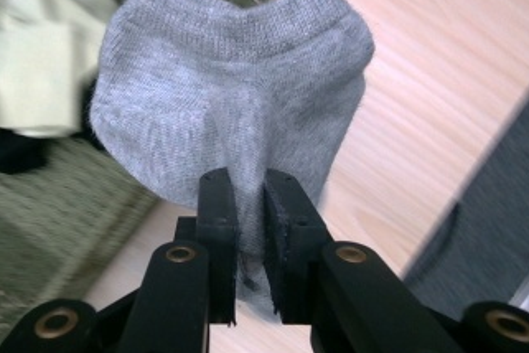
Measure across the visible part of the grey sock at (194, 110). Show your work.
Physical size ≈ 8.5 cm
Endpoints: (99, 75), (332, 162)
Apparent size = sqrt((332 - 99)^2 + (162 - 75)^2) = 249 px
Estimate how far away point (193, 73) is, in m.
0.107
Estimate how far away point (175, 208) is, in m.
0.291
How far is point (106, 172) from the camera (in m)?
0.288
